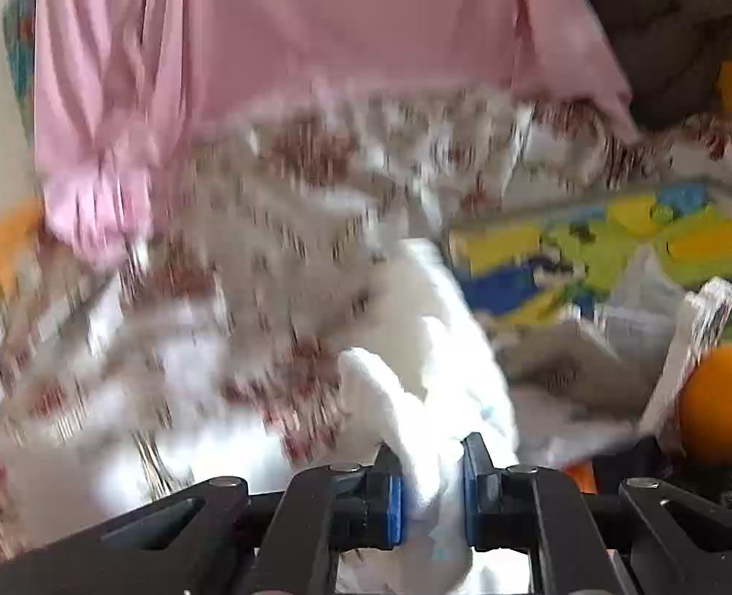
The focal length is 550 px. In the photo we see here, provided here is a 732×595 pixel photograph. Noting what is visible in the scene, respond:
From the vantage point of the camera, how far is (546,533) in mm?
73

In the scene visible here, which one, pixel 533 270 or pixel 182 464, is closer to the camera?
pixel 182 464

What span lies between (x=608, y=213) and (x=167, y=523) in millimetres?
641

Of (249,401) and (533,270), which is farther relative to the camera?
(533,270)

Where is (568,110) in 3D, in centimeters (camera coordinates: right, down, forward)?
(30.4, -29.1, 77.3)

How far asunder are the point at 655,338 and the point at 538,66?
677 millimetres

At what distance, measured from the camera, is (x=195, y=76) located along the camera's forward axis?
99.0 cm

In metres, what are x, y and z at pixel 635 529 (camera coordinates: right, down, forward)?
(0.042, 0.037, 0.075)

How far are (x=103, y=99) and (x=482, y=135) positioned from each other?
0.80 m

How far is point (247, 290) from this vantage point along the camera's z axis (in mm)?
602

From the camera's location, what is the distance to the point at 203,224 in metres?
0.69

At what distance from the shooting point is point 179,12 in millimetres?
955

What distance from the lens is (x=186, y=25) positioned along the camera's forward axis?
0.97 metres

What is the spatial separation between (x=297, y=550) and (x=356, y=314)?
1.591ft

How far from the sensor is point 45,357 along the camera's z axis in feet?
1.47

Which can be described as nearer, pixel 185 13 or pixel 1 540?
pixel 1 540

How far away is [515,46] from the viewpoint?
3.159 ft

